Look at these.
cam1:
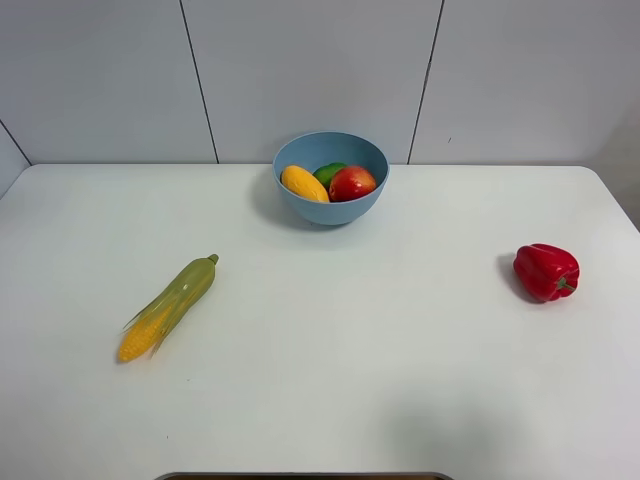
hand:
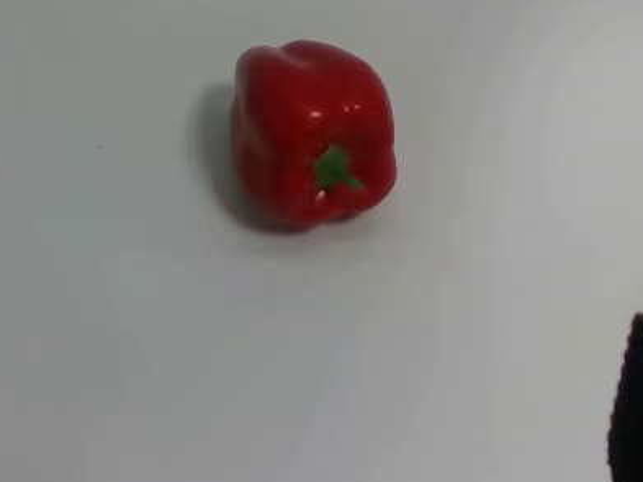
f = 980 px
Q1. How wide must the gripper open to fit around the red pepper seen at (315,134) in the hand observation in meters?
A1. 0.072 metres

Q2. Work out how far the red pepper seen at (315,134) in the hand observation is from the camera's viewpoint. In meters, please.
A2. 0.420 metres

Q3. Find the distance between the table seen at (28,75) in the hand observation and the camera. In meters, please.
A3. 0.510 metres

